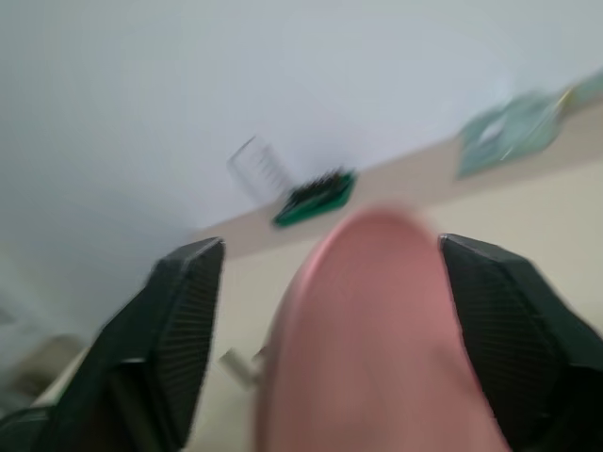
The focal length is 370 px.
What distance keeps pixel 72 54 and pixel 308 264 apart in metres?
0.92

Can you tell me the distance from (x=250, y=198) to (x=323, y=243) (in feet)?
2.49

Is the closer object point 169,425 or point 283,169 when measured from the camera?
point 169,425

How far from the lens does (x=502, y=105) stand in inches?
20.34

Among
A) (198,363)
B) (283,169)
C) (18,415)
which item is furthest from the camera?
(283,169)

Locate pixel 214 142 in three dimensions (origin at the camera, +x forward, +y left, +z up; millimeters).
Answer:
(798, 177, 178)

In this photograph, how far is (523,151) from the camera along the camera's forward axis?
1.468ft

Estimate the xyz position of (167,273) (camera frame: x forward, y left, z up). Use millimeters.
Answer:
(73, 25, -9)

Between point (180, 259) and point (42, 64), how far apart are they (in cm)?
97.6

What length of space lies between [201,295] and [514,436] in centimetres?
6.7

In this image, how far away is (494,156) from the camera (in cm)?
47.6

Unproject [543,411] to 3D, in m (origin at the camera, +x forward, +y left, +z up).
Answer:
(0.062, -0.042, -0.031)

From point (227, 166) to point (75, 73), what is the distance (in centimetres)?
38.6

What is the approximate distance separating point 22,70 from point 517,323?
3.524 feet

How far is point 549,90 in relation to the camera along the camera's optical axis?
0.52 m

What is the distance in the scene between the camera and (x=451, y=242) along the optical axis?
0.318 feet

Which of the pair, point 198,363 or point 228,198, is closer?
point 198,363

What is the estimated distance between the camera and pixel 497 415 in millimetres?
74

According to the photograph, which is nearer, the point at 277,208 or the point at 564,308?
the point at 564,308

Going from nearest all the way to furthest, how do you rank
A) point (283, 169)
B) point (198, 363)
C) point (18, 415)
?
point (18, 415)
point (198, 363)
point (283, 169)

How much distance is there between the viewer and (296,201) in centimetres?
73.1

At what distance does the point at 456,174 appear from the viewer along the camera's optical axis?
49.6 centimetres

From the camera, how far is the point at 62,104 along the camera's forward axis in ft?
2.79
